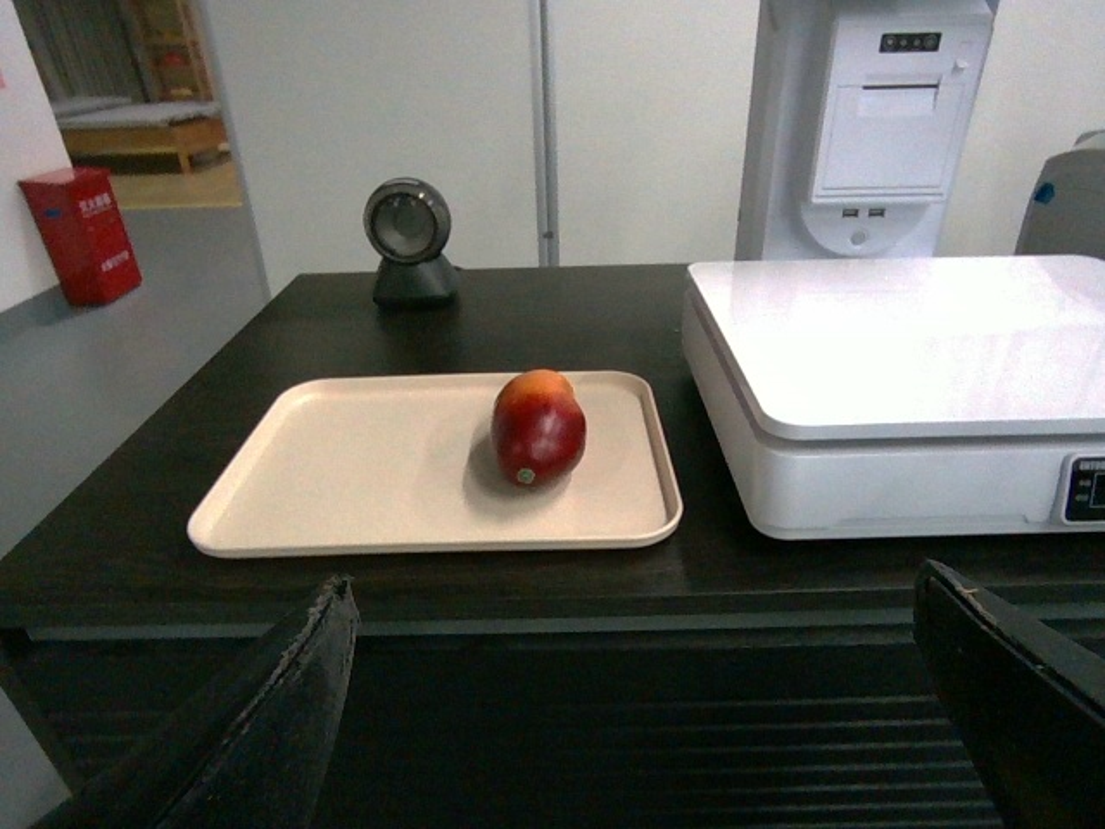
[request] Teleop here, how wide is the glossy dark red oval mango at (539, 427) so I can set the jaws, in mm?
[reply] Just about 65 millimeters.
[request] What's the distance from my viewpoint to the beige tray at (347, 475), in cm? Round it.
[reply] Close to 48 centimeters.
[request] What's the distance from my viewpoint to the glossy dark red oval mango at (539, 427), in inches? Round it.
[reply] Estimated at 17 inches.
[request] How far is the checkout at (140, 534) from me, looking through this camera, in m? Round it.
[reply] About 0.44 meters.
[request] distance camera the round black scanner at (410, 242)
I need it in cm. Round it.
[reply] 75 centimeters from the camera.
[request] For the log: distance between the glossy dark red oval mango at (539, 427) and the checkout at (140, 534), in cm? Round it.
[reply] Close to 26 centimeters.
